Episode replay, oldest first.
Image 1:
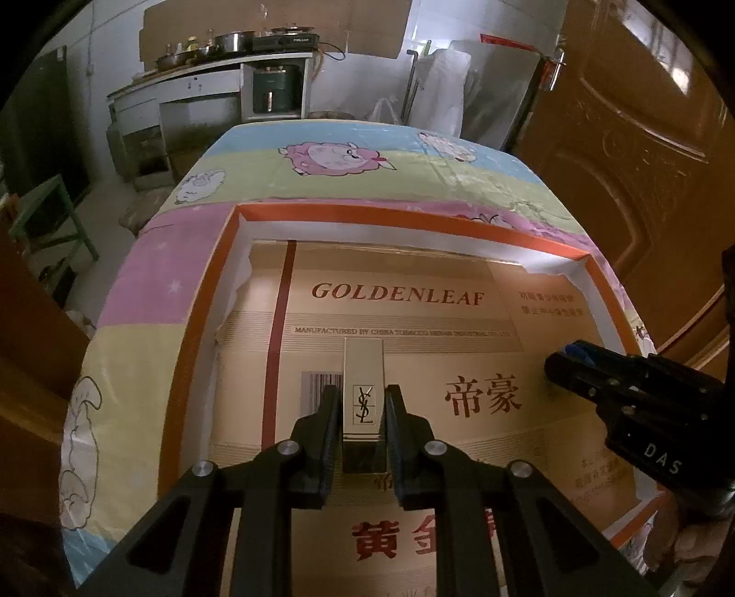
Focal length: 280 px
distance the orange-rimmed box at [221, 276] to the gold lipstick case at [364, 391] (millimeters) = 102
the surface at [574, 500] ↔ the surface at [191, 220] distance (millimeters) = 345
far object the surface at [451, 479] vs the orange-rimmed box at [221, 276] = orange-rimmed box at [221, 276]
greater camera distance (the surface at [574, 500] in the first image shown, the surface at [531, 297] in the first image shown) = surface at [531, 297] in the first image shown
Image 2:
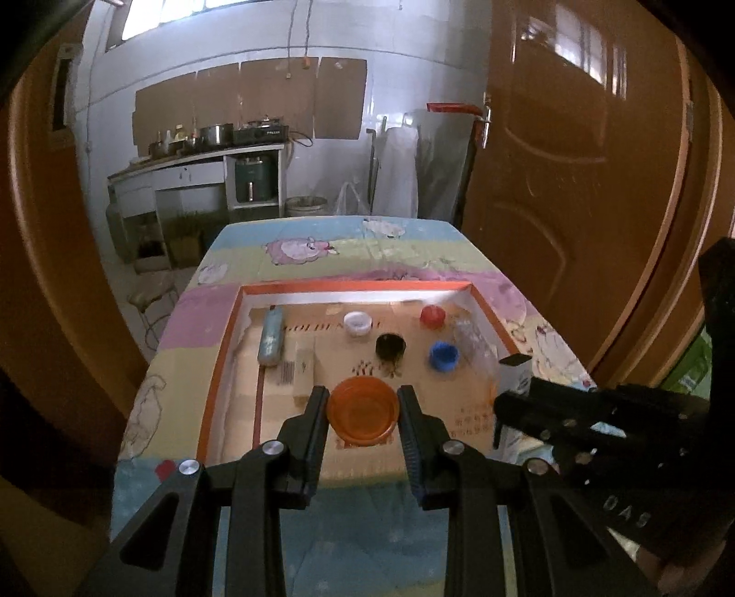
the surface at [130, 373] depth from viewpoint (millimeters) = 214
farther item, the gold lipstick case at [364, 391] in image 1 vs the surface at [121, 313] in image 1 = surface at [121, 313] in image 1
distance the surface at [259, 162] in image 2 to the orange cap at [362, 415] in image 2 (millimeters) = 1738
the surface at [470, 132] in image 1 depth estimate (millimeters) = 1168
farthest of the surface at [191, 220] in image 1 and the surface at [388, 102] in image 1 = surface at [388, 102] in image 1
